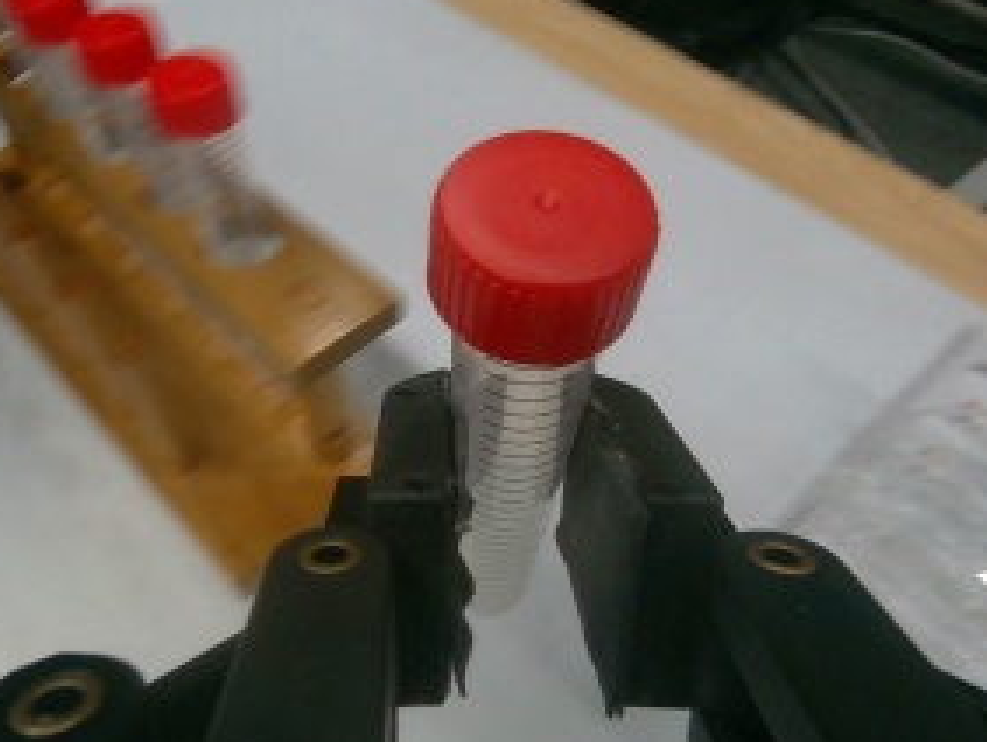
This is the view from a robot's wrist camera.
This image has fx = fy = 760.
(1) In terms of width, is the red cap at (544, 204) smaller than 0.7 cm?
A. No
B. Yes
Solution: A
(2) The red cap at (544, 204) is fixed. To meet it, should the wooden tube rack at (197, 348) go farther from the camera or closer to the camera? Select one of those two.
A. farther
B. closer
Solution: B
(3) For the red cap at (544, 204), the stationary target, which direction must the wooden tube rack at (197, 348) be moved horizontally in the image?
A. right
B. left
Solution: A
